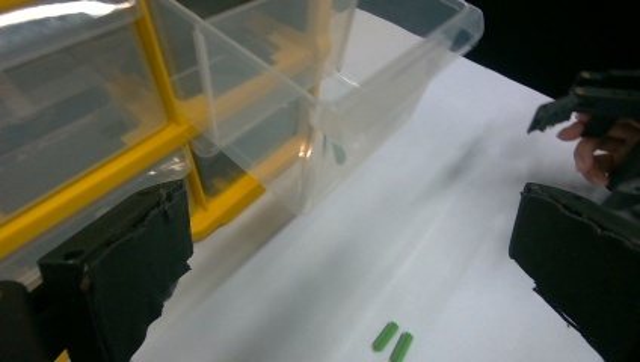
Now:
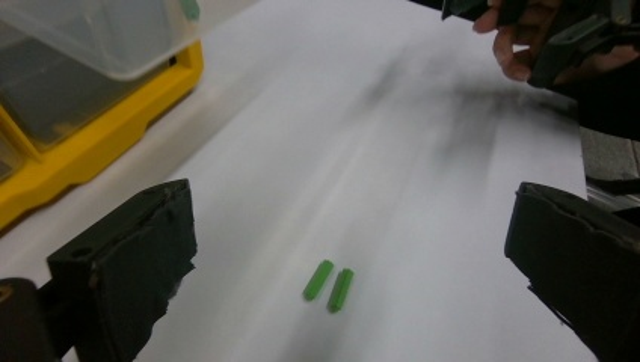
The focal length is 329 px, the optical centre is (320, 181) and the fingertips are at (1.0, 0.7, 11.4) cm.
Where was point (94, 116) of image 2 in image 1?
[239, 175]
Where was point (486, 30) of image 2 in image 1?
[569, 139]
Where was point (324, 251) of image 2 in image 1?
[391, 314]
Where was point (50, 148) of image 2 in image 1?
[212, 200]
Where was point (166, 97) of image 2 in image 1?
[283, 165]
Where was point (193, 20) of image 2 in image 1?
[339, 165]
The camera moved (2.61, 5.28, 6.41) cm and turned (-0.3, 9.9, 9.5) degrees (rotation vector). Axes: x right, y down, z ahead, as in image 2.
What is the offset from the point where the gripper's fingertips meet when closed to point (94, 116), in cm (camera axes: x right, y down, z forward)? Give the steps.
In image 1: (239, 175)
Lens distortion: small
Corrected for the turn = (239, 175) rotated by (0.3, -9.9, -9.5) degrees = (176, 192)
Parallax in x = 176 - 94 = 82 px
Pixels from centre = 176 - 320 = -144 px
Depth = (focal length * move right - pixels from centre * move ahead) / parallax = (329 * 2.61 - (-144) * 6.41) / 82 = (858.69 - (-923.04)) / 82 = 1781.73 / 82 = 21.7 cm
Right of the camera ~ -15.1 cm
Down from the camera ~ -4.3 cm
From the fingertips = (right, down, depth) - fingertips = (-15.1, -4.3, 21.7) - (1.0, 0.7, 11.4) = (-16.1, -5.0, 10.3) cm
Between the fingers? no
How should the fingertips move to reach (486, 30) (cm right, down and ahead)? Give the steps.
In image 1: (569, 139)
Lens distortion: small
Corrected for the turn = (569, 139) rotated by (0.3, -9.9, -9.5) degrees = (481, 110)
Parallax in y = 110 - 30 = 80 px
Pixels from centre = 110 - 181 = -71 px
Depth = (focal length * move down - pixels from centre * move ahead) / parallax = (329 * 5.28 - (-71) * 6.41) / 80 = (1737.12 - (-455.11)) / 80 = 2192.23 / 80 = 27.4 cm
Right of the camera ~ 14.0 cm
Down from the camera ~ -12.7 cm
From the fingertips = (right, down, depth) - fingertips = (14.0, -12.7, 27.4) - (1.0, 0.7, 11.4) = (13.0, -13.4, 16.0) cm
Between the fingers? no
